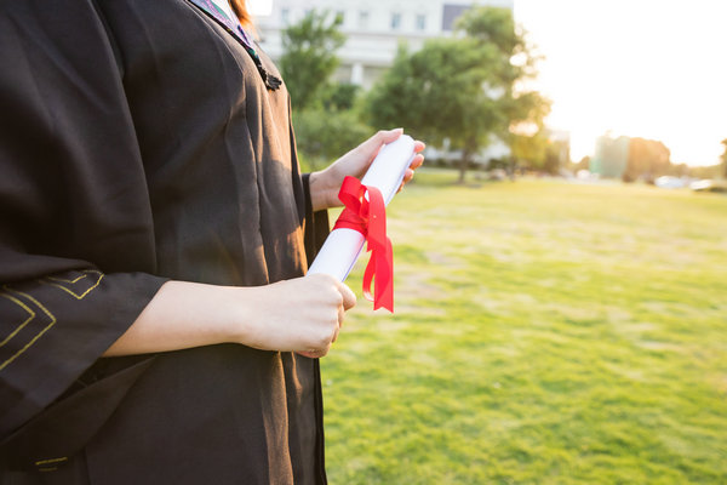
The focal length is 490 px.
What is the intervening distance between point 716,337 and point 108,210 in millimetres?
5377

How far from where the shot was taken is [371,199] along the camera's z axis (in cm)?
93

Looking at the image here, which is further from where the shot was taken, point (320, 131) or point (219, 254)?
point (320, 131)

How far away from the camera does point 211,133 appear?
2.43 ft

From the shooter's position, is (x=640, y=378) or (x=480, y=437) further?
(x=640, y=378)

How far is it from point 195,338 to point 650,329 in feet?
16.4

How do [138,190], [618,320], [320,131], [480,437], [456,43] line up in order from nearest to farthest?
[138,190] → [480,437] → [618,320] → [320,131] → [456,43]

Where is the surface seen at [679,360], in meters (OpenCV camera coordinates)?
(2.54, 0.95, 3.96)

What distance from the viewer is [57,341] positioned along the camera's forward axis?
0.58 metres

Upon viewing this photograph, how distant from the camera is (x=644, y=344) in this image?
4262 millimetres

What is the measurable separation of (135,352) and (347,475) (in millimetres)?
2040

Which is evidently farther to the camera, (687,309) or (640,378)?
(687,309)

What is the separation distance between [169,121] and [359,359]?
319 centimetres

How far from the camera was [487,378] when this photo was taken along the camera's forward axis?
11.4 feet

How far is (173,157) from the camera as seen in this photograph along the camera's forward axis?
2.38 ft

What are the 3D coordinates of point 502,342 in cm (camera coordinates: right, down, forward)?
(117, 84, 416)

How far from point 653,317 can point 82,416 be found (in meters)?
5.52

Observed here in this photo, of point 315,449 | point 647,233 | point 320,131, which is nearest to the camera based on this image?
point 315,449

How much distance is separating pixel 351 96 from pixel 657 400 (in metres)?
27.8

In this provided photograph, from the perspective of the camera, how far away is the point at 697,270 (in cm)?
748

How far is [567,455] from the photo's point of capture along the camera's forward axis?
8.74ft

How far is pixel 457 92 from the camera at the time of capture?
22.8 metres

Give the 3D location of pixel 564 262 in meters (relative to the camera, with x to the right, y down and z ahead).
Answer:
(3.07, 0.31, 7.55)
